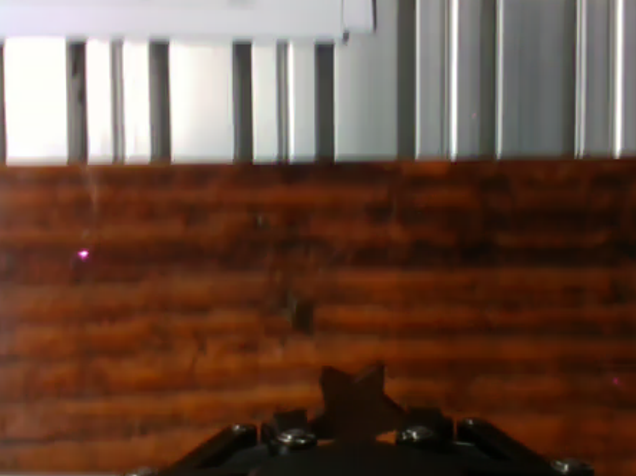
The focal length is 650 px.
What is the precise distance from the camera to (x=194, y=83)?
319 millimetres

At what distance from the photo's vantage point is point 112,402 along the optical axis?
32.7cm

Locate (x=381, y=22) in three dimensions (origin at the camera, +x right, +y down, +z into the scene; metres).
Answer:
(0.031, -0.104, 0.312)

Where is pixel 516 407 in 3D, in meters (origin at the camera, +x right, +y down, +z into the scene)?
(0.097, 0.084, 0.313)

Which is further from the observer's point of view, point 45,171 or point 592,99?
point 45,171

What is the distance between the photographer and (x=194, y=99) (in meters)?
0.320

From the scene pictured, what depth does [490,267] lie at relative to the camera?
312 mm

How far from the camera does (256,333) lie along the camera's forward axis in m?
0.321

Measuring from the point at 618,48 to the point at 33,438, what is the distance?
1.117 feet

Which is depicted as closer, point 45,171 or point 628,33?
point 628,33

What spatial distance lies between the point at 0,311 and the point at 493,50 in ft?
0.886

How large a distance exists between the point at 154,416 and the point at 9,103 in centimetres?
16.6

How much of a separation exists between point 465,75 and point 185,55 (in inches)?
5.33

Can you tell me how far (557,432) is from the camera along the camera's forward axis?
0.311 metres

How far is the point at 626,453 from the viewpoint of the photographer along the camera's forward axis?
0.309 metres

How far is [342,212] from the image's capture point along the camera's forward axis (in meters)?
0.316

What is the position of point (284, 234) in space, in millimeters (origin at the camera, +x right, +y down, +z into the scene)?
(-16, -2, 318)

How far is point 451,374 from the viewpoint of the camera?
31.5cm

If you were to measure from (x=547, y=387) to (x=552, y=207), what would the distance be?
8.9 centimetres

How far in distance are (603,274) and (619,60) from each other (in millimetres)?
104
